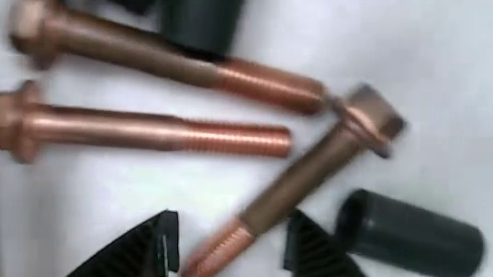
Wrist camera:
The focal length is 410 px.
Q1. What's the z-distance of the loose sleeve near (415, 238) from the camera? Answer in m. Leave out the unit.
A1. 0.114

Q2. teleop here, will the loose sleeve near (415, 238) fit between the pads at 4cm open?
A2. Yes

